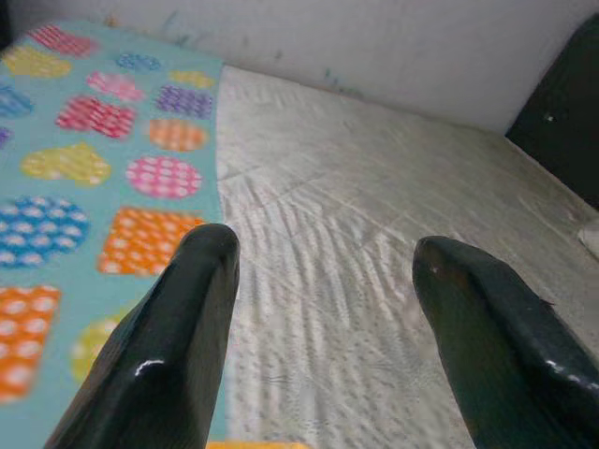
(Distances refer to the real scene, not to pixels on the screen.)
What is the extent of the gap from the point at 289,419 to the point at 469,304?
391 millimetres

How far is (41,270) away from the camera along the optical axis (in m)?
0.457

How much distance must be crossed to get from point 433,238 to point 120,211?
1.879 feet

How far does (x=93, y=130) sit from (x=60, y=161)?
0.121 meters

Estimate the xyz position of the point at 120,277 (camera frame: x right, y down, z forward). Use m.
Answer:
(-0.235, 0.065, 0.484)

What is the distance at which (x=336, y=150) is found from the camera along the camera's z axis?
3.282 feet

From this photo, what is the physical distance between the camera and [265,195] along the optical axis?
0.732 metres

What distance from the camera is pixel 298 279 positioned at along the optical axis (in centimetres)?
58.4

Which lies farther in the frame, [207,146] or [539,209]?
[539,209]

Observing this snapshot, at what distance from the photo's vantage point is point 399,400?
18.49 inches

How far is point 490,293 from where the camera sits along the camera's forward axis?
71 millimetres

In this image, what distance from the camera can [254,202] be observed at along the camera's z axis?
0.705 metres

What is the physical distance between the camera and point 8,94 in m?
0.713

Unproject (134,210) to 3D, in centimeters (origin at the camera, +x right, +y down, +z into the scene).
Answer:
(-26.3, -2.5, 58.6)

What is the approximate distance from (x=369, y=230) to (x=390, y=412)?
14.43 inches

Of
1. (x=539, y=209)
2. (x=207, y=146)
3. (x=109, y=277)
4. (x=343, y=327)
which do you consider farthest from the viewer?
(x=539, y=209)

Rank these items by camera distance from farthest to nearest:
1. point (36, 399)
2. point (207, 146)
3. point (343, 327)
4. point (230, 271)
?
point (207, 146), point (343, 327), point (36, 399), point (230, 271)

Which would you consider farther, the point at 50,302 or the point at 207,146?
the point at 207,146

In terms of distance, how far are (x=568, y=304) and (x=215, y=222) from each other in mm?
718

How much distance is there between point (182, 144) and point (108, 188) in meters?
0.212

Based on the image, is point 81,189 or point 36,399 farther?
point 81,189

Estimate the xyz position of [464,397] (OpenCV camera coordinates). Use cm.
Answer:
(3.4, 3.6, 8.0)

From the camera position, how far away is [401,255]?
0.716 m
